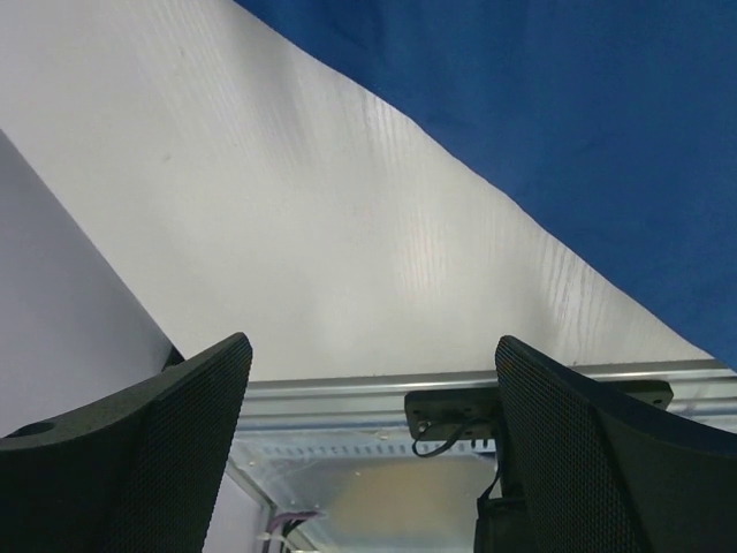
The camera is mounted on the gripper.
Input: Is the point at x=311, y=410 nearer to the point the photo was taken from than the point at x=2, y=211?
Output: no
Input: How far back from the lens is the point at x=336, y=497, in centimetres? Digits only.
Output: 53.0
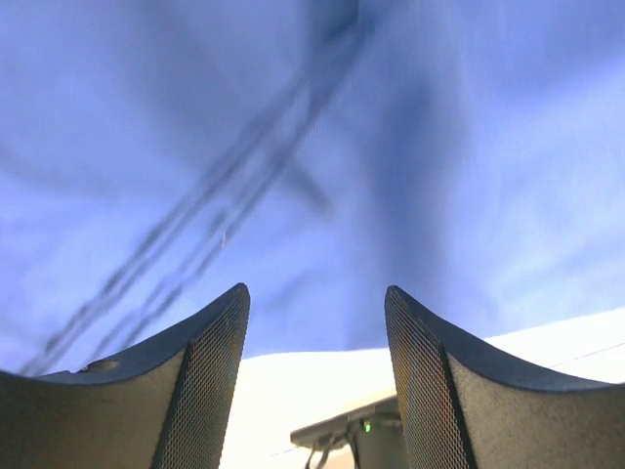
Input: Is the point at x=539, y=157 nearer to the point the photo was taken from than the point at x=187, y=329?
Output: no
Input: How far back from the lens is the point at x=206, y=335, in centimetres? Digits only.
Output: 9.3
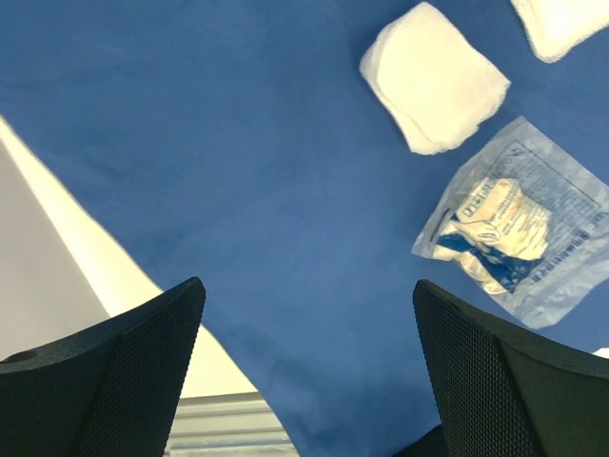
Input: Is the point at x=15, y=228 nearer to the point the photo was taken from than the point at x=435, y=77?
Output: no
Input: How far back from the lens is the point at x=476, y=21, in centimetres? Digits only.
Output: 20.0
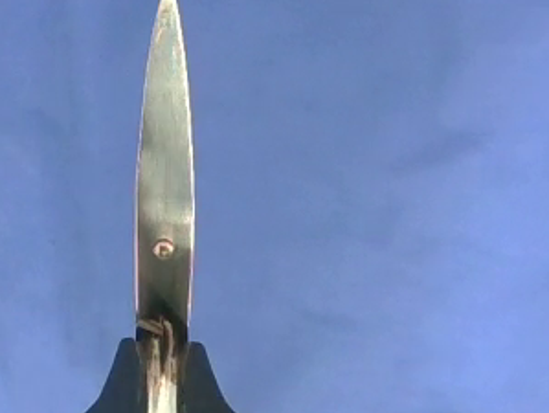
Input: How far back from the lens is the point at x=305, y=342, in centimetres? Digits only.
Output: 22.5
